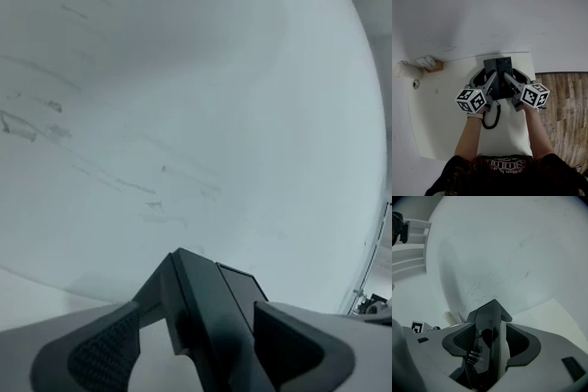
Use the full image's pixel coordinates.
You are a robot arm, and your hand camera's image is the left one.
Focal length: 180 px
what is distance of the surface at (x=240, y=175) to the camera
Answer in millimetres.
About 247 millimetres.
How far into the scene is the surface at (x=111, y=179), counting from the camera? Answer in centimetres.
About 16.3 centimetres.
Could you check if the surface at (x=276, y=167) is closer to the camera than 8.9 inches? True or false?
false
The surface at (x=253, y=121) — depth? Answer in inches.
Roughly 9.7 inches.
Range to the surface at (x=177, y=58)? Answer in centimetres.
Looks like 17.8 centimetres.
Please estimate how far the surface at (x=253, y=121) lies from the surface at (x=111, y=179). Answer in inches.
Around 8.1 inches.
